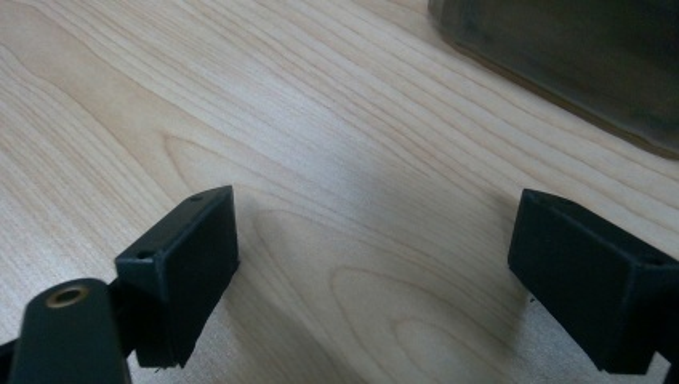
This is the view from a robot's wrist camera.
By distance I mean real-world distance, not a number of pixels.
What is the Euclidean distance between point (244, 188) and point (622, 20)?
approximately 15.0 cm
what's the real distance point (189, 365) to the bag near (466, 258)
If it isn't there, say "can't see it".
can't see it
Could you estimate how far point (626, 242) is from the camera?
approximately 6.3 cm
Point to the box. If it isn't there, say "can't see it".
(569, 55)
